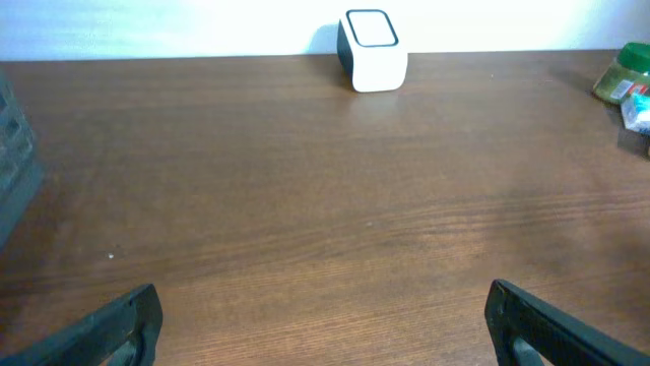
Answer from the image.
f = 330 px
In this image, the grey basket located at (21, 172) sits on the gripper's left.
Along where the gripper points, the separation between its tips and the grey basket is 20.9 cm.
